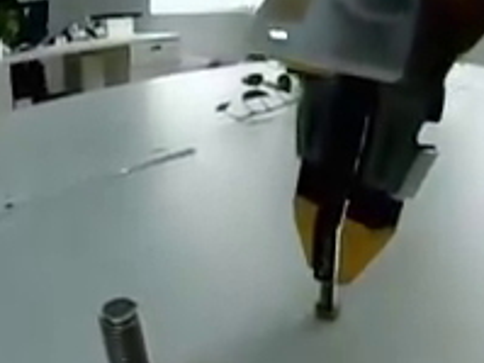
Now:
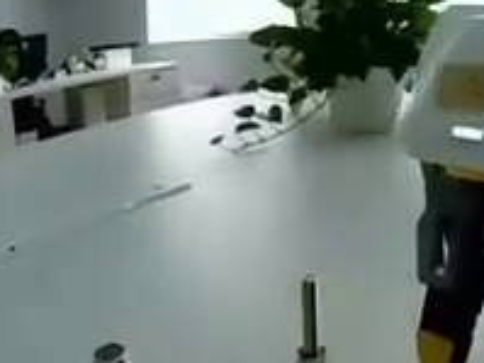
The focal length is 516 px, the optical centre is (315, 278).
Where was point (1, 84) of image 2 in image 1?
[0, 48]
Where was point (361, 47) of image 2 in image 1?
hidden
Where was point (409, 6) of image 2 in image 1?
out of view
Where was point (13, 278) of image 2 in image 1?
[10, 236]
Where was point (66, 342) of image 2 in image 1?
[68, 299]
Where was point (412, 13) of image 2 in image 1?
out of view
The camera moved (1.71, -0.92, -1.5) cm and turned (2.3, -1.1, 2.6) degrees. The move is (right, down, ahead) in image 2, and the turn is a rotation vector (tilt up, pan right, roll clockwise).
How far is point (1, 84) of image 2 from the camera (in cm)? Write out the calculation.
Match in image 1: (0, 48)
Lens distortion: too large to triangulate
Estimated depth ≈ 258.5 cm
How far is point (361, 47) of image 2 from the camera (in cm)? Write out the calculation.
Match in image 1: hidden, so can't triangulate
Estimated depth ≈ 80.7 cm
